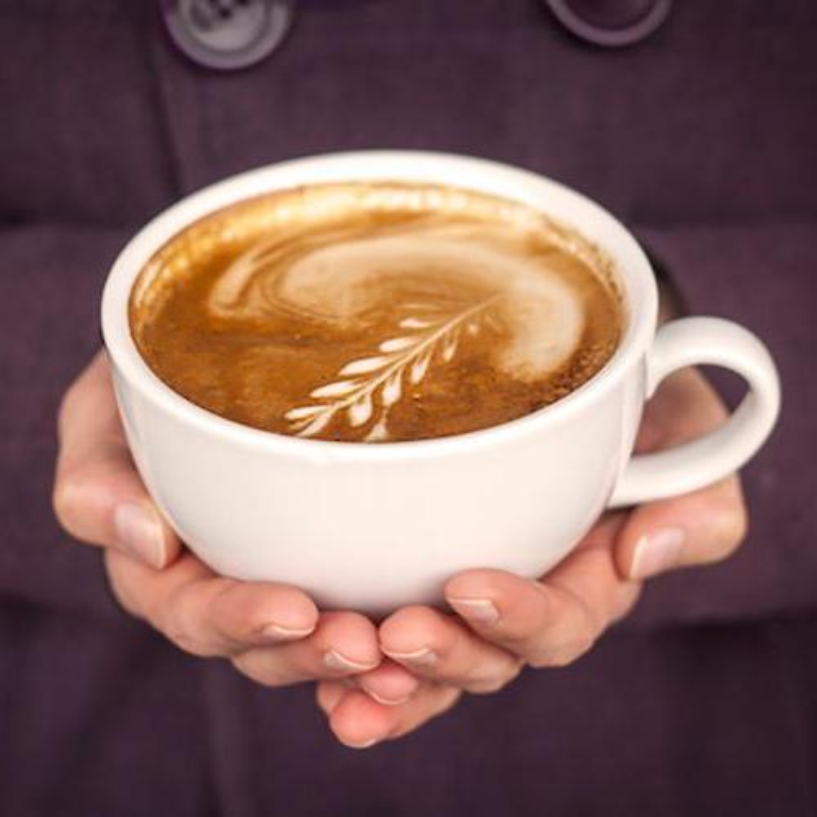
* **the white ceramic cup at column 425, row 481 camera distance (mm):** 394
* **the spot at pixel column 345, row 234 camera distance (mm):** 494
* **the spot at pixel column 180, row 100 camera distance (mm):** 550
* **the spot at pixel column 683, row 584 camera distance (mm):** 570
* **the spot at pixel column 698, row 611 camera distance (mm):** 573
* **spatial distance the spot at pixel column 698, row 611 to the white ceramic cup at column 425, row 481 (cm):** 20.1
